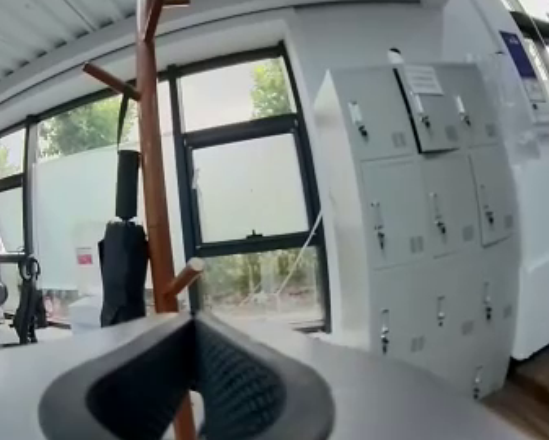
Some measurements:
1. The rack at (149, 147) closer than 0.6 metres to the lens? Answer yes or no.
yes
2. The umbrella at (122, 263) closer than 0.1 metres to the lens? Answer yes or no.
no
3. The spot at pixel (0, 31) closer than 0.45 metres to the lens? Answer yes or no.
no
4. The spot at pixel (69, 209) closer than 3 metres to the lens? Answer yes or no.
yes
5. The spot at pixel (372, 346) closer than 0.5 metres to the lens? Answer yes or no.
no
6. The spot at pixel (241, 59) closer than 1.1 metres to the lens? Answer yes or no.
no
